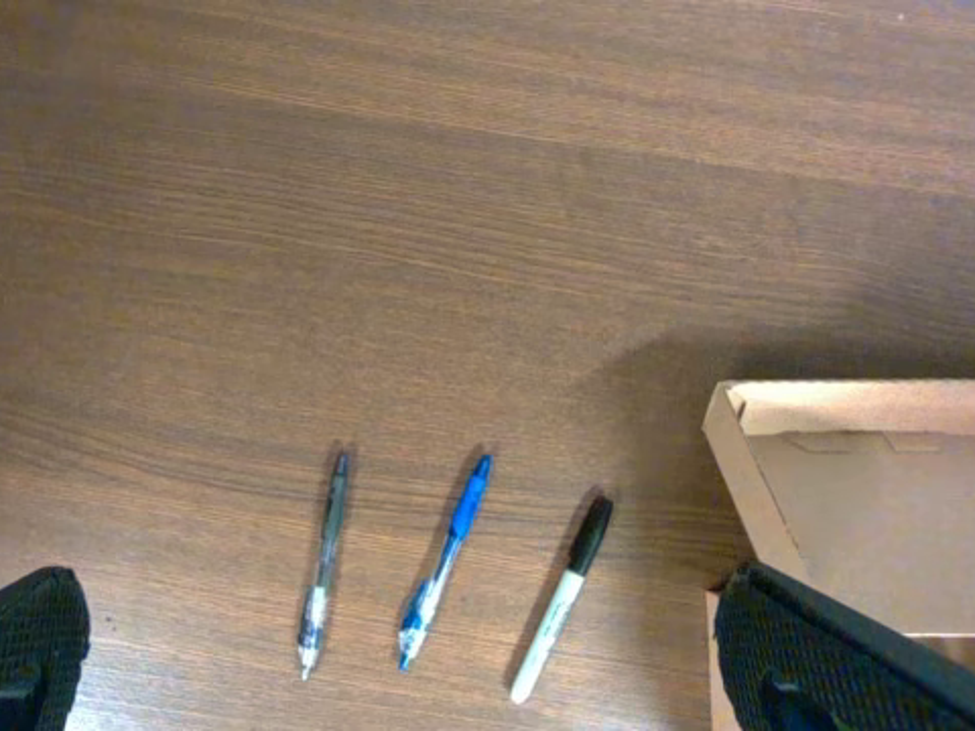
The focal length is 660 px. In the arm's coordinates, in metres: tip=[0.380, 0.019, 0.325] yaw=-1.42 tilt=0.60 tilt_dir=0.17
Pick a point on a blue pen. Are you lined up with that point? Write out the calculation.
Blue pen: pixel (429, 595)
Where the gripper would land if lowered vertically: (416, 492)
Offset right in the picture ≈ 0.009 m
Offset up in the picture ≈ -0.064 m
Picture right, in the arm's axes = (cos(yaw), sin(yaw)) = (cos(-1.42), sin(-1.42)) = (0.150, -0.989)
Picture up, in the arm's axes = (-sin(yaw), cos(yaw)) = (0.989, 0.150)
Move = offset right × picture right + offset up × picture up = 0.009 × (0.150, -0.989) + (-0.064) × (0.989, 0.150) = (-0.062, -0.019) m
Goal = tip + move = (0.380, 0.019) + (-0.062, -0.019) = (0.318, 0.000) m
Distance to move = √((-0.062)² + (-0.019)²) = 0.065 m
Lined up (within 0.02 m)? 0.065 ≥ 0.02, so no
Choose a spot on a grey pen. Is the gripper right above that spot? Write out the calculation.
Grey pen: pixel (319, 591)
Where the gripper would land if lowered vertically: (416, 492)
Offset right in the picture ≈ -0.060 m
Offset up in the picture ≈ -0.064 m
Picture right, in the arm's axes = (cos(yaw), sin(yaw)) = (cos(-1.42), sin(-1.42)) = (0.150, -0.989)
Picture up, in the arm's axes = (-sin(yaw), cos(yaw)) = (0.989, 0.150)
Move = offset right × picture right + offset up × picture up = -0.060 × (0.150, -0.989) + (-0.064) × (0.989, 0.150) = (-0.072, 0.050) m
Goal = tip + move = (0.380, 0.019) + (-0.072, 0.050) = (0.308, 0.069) m
Distance to move = √((-0.072)² + 0.050²) = 0.088 m
Lined up (within 0.02 m)? 0.088 ≥ 0.02, so no
